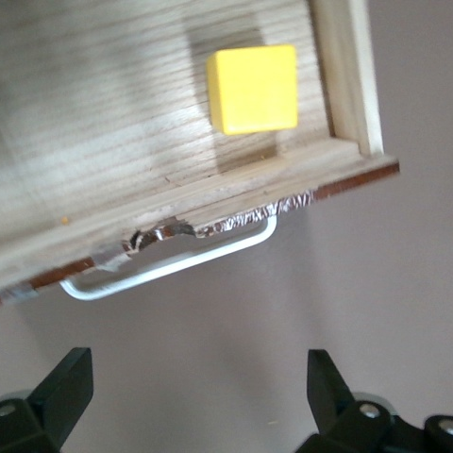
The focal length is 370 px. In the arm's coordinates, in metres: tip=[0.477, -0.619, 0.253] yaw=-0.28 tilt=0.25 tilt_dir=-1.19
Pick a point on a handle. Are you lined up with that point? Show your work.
Handle: at (149, 273)
Going straight down, the gripper lands at: (184, 268)
Error right in the picture ~ -0.026 m
Error up in the picture ~ -0.002 m
Picture right, in the arm's axes = (cos(yaw), sin(yaw)) = (cos(-0.28), sin(-0.28)) = (0.961, -0.276)
Picture up, in the arm's axes = (-sin(yaw), cos(yaw)) = (0.276, 0.961)
Move = error right * picture right + error up * picture up = -0.026 * (0.961, -0.276) + (-0.002) * (0.276, 0.961) = (-0.026, 0.005) m
Target = tip + move = (0.477, -0.619) + (-0.026, 0.005) = (0.451, -0.614) m
Length of the move = sqrt((-0.026)**2 + 0.005**2) = 0.026 m
Lined up (within 0.02 m)? 0.026 >= 0.02, so no
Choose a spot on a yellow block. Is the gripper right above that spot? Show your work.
Yellow block: at (252, 80)
Going straight down, the gripper lands at: (184, 268)
Error right in the picture ~ 0.045 m
Error up in the picture ~ 0.130 m
Picture right, in the arm's axes = (cos(yaw), sin(yaw)) = (cos(-0.28), sin(-0.28)) = (0.961, -0.276)
Picture up, in the arm's axes = (-sin(yaw), cos(yaw)) = (0.276, 0.961)
Move = error right * picture right + error up * picture up = 0.045 * (0.961, -0.276) + 0.130 * (0.276, 0.961) = (0.079, 0.113) m
Target = tip + move = (0.477, -0.619) + (0.079, 0.113) = (0.556, -0.506) m
Length of the move = sqrt(0.079**2 + 0.113**2) = 0.138 m
Lined up (within 0.02 m)? 0.138 >= 0.02, so no
